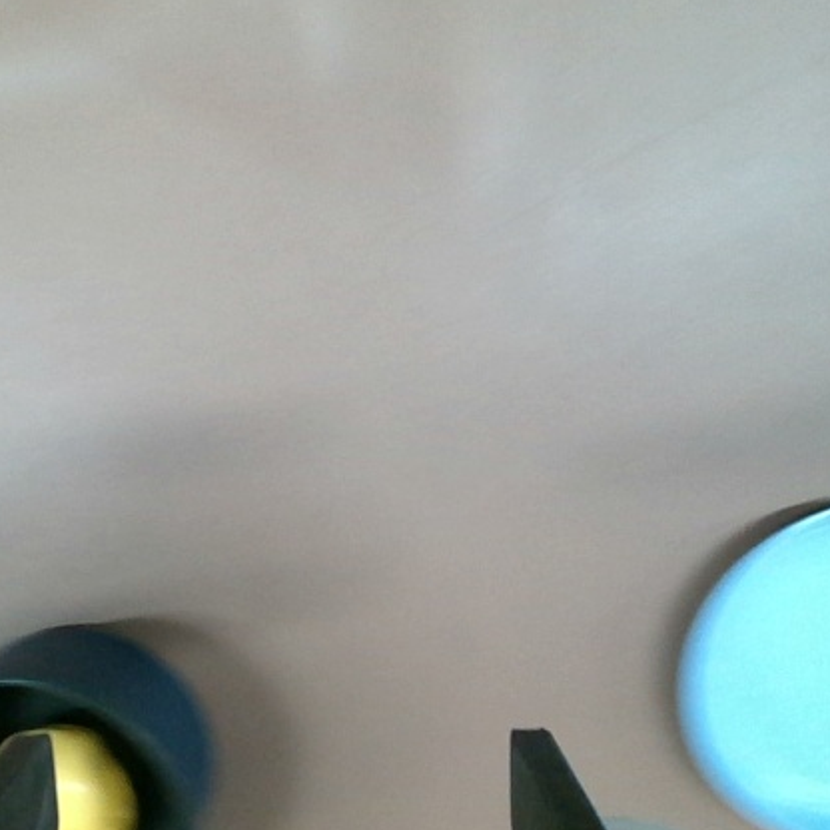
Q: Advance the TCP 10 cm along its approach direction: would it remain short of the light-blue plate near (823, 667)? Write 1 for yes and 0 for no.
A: 1
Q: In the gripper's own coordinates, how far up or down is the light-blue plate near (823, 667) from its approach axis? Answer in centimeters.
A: For the arm to point straight at the light-blue plate near (823, 667), its up/down shift in gripper coordinates is 8.1 cm down.
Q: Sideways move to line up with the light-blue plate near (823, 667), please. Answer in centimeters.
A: For the light-blue plate near (823, 667): 27.8 cm to the right.
